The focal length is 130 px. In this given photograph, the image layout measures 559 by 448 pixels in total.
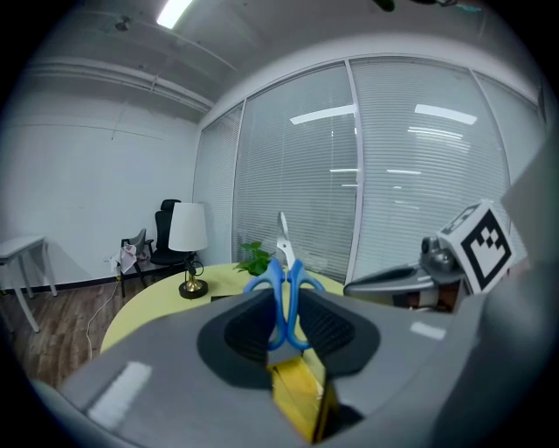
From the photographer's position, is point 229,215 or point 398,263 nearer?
point 398,263

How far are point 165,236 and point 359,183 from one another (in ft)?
7.760

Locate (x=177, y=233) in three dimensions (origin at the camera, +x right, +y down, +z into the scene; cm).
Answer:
(-36.8, 3.2, 39.7)

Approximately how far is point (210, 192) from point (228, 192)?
0.416 m

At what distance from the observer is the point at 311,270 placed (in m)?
0.857

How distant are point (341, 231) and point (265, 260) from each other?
1.603 ft

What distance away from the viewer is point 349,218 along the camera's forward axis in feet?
2.364

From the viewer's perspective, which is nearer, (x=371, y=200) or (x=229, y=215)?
(x=371, y=200)

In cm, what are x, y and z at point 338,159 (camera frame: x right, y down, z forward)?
(35.4, -40.1, 73.4)

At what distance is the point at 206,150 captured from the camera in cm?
158.6

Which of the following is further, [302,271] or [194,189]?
[194,189]

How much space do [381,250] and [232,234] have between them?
4.027ft

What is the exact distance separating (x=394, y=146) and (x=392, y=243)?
554mm

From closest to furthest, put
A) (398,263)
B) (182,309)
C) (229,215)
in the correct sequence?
(182,309) < (398,263) < (229,215)

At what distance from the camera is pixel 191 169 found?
1816 mm

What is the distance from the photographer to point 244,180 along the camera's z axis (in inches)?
45.93

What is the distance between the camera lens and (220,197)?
4.466 ft

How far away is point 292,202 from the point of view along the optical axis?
0.917 metres

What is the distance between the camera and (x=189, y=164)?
1.775 metres

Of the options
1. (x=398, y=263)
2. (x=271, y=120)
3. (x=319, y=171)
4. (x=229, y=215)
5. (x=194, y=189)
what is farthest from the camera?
(x=194, y=189)

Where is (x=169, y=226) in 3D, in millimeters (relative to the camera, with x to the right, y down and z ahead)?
(-1662, 29, 1605)

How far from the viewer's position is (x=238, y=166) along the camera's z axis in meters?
1.205

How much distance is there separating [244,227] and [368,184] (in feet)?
3.313
